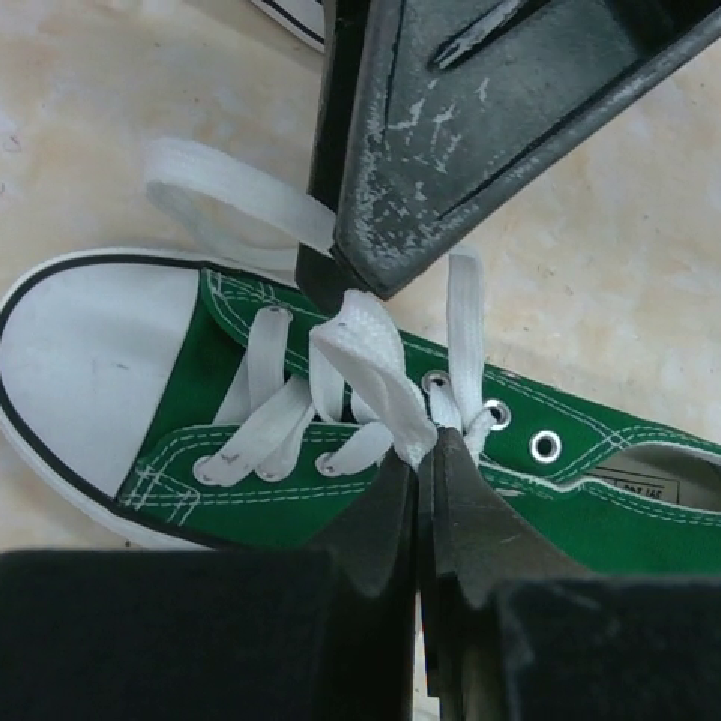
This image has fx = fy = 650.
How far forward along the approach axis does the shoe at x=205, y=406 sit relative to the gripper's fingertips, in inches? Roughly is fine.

roughly 1 in

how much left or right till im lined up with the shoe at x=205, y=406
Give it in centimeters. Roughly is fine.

6 cm left

